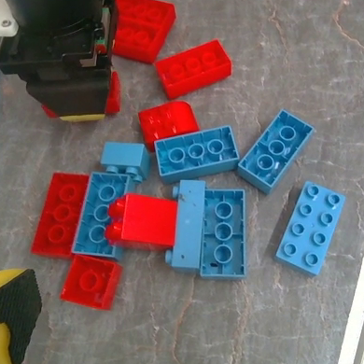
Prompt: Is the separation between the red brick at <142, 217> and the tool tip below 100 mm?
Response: No

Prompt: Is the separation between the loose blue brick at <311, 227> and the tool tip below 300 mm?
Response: Yes

